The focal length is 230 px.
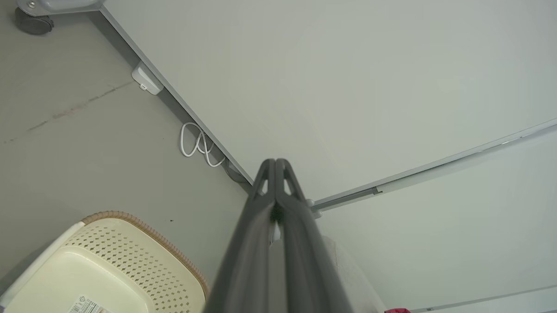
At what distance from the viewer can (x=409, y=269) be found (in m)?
1.145

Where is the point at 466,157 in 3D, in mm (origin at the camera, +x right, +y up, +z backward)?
(650, -5, -751)

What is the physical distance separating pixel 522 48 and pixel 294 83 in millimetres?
602

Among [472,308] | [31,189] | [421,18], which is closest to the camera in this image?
[31,189]

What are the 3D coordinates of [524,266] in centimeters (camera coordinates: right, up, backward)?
(120.3, -53.9, -102.1)

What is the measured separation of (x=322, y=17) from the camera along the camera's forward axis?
1.791ft

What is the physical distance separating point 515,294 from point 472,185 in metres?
0.953

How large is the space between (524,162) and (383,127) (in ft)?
1.678

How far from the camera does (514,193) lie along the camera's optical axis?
0.790 metres

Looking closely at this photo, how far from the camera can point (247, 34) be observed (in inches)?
23.08

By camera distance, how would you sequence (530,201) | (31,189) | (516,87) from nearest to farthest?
1. (31,189)
2. (516,87)
3. (530,201)

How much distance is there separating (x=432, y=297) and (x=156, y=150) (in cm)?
163.3

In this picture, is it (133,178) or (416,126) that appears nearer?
(133,178)

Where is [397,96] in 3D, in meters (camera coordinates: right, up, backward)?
(0.350, 0.175, -0.645)

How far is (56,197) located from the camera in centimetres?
41.5

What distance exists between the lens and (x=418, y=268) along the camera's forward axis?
1.129 meters

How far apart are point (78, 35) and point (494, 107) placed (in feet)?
3.883

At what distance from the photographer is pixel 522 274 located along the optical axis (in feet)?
3.487

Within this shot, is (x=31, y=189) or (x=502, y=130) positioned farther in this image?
(x=502, y=130)

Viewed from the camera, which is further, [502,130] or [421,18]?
[502,130]

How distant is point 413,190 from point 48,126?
108.0 cm

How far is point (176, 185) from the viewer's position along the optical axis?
671 millimetres

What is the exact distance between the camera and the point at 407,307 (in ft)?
4.518
